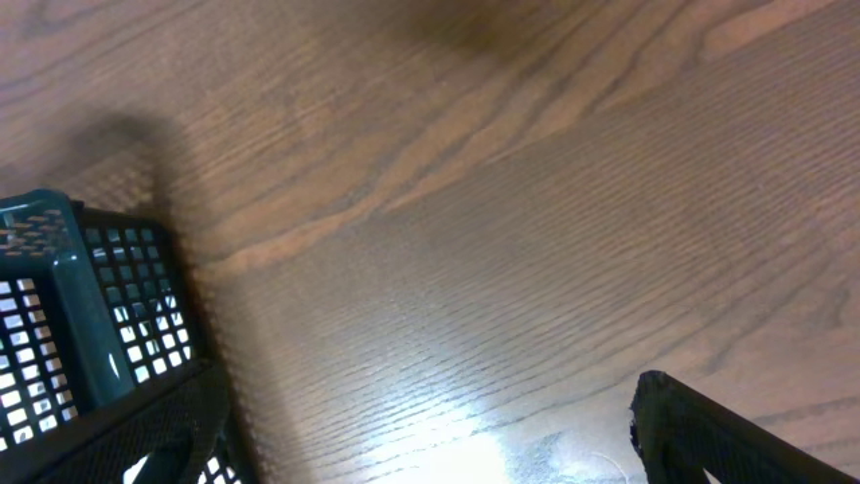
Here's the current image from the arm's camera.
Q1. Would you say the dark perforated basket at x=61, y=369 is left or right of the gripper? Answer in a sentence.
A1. Aligning the TCP with the dark perforated basket at x=61, y=369 requires a shift to the left.

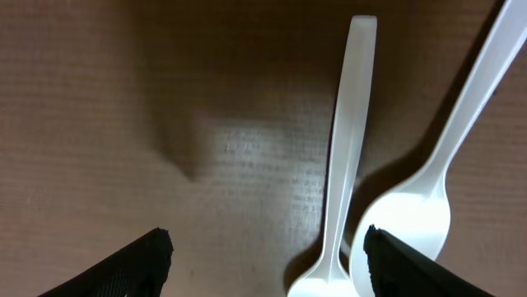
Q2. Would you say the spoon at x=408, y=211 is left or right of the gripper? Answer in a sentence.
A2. Aligning the TCP with the spoon at x=408, y=211 requires a shift to the right.

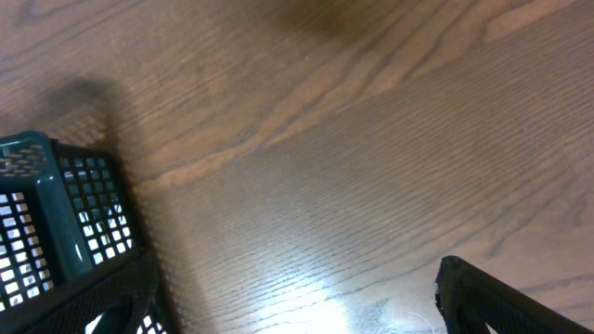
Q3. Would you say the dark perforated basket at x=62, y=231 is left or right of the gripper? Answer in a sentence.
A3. Aligning the TCP with the dark perforated basket at x=62, y=231 requires a shift to the left.

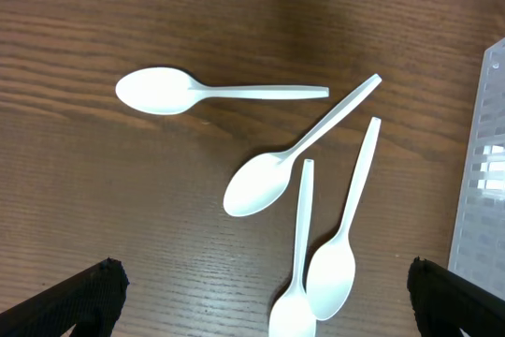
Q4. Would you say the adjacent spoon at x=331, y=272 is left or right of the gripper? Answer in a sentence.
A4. Aligning the TCP with the adjacent spoon at x=331, y=272 requires a shift to the right.

